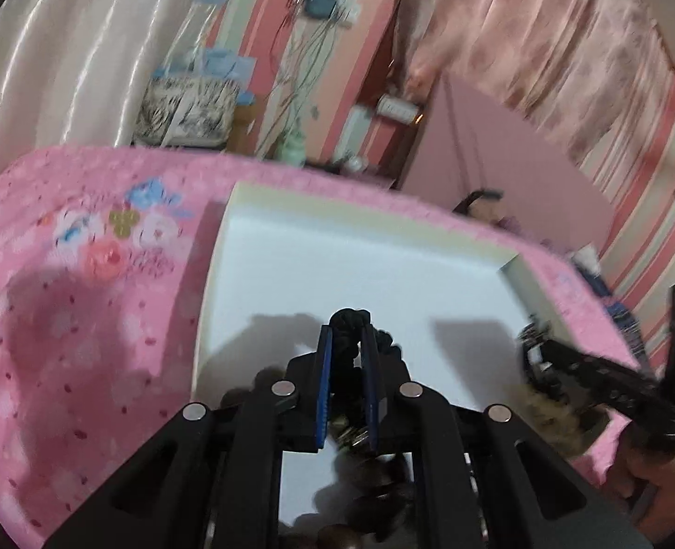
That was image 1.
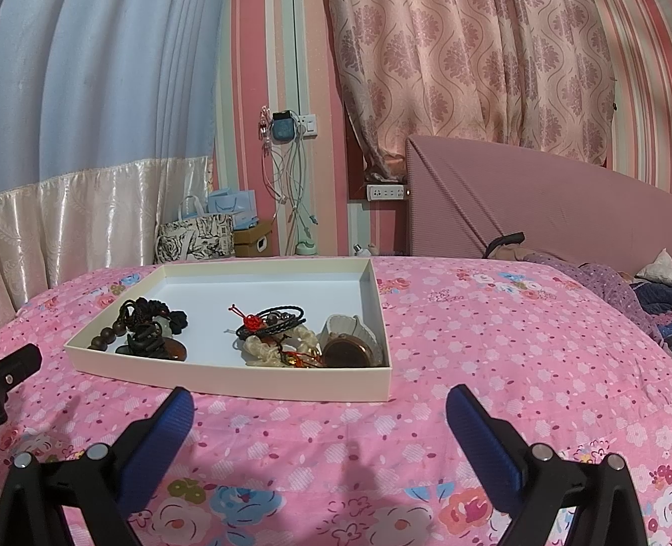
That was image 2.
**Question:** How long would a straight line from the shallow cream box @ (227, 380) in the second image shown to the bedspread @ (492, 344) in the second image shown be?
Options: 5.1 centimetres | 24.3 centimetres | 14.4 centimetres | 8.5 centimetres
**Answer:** 24.3 centimetres

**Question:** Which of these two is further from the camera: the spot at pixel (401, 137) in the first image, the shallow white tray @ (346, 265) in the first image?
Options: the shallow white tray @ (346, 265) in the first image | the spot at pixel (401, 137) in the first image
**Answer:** the spot at pixel (401, 137) in the first image

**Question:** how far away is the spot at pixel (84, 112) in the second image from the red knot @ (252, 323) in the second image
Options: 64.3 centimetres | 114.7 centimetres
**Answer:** 64.3 centimetres

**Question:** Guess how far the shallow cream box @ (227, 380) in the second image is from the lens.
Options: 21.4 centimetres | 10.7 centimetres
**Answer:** 21.4 centimetres

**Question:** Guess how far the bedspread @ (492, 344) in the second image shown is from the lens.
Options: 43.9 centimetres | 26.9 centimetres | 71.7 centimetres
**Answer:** 26.9 centimetres

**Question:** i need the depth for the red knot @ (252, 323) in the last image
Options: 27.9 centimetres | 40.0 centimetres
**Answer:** 27.9 centimetres

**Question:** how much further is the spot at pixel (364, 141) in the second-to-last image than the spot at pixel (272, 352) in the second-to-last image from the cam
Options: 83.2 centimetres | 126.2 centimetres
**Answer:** 83.2 centimetres

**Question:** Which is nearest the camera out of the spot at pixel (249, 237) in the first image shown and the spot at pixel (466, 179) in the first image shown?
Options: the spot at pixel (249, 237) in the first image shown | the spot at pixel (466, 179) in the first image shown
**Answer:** the spot at pixel (249, 237) in the first image shown

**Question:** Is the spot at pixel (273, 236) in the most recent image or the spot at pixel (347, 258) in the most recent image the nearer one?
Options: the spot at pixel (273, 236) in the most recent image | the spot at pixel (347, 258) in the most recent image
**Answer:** the spot at pixel (347, 258) in the most recent image

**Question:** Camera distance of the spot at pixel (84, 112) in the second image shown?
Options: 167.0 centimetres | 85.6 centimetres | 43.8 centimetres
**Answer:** 43.8 centimetres

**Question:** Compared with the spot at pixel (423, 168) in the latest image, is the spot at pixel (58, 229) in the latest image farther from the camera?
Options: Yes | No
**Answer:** No

